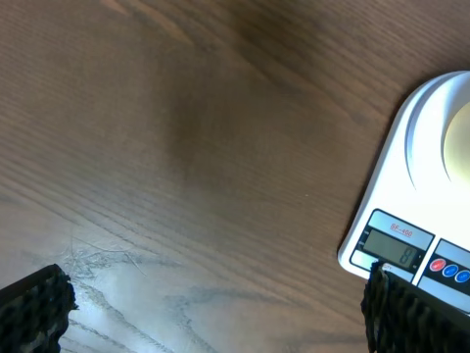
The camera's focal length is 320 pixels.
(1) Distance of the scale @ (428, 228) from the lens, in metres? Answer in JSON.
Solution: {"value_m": 0.29}
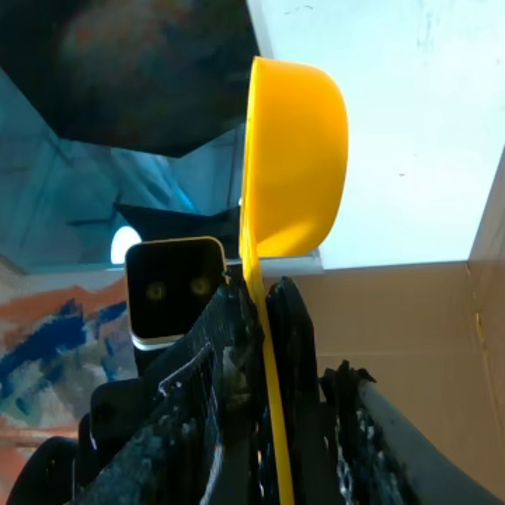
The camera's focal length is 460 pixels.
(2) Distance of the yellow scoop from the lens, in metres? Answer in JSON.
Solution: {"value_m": 0.12}
